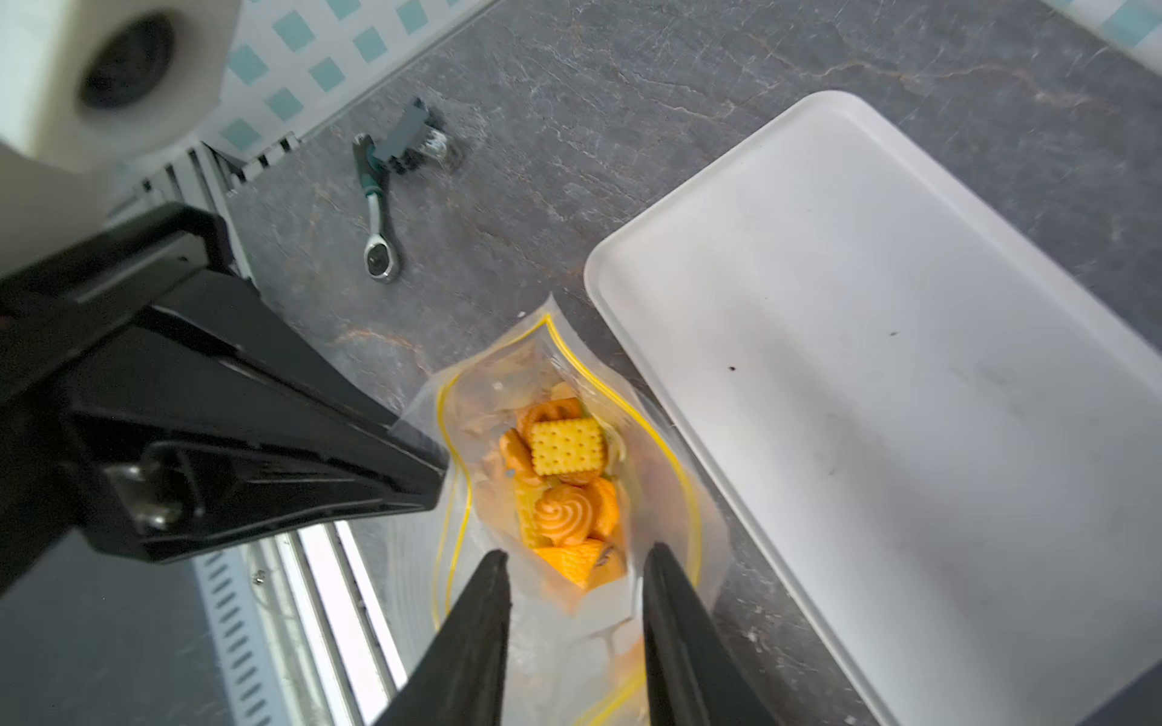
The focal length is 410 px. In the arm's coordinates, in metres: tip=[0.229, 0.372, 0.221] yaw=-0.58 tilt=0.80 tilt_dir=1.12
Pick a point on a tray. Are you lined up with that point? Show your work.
Tray: pixel (881, 377)
Where the gripper would land if it went straight down: (612, 527)
Offset right in the image ≈ 0.194 m
Offset up in the image ≈ 0.095 m
Image right, in the arm's axes = (cos(yaw), sin(yaw)) = (cos(-0.58), sin(-0.58)) = (0.836, -0.548)
Image up, in the arm's axes = (-sin(yaw), cos(yaw)) = (0.548, 0.836)
Move = offset right × image right + offset up × image up = 0.194 × (0.836, -0.548) + 0.095 × (0.548, 0.836) = (0.214, -0.027) m
Goal = tip + move = (0.229, 0.372) + (0.214, -0.027) = (0.443, 0.345) m
Distance to move = √(0.214² + (-0.027)²) = 0.216 m
Lined up (within 0.02 m)? 0.216 ≥ 0.02, so no
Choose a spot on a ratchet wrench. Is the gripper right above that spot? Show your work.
Ratchet wrench: pixel (377, 213)
Where the gripper would land if it went straight down: (612, 527)
Offset right in the image ≈ -0.212 m
Offset up in the image ≈ 0.254 m
Image right, in the arm's axes = (cos(yaw), sin(yaw)) = (cos(-0.58), sin(-0.58)) = (0.836, -0.548)
Image up, in the arm's axes = (-sin(yaw), cos(yaw)) = (0.548, 0.836)
Move = offset right × image right + offset up × image up = -0.212 × (0.836, -0.548) + 0.254 × (0.548, 0.836) = (-0.038, 0.329) m
Goal = tip + move = (0.229, 0.372) + (-0.038, 0.329) = (0.191, 0.701) m
Distance to move = √((-0.038)² + 0.329²) = 0.331 m
Lined up (within 0.02 m)? 0.331 ≥ 0.02, so no
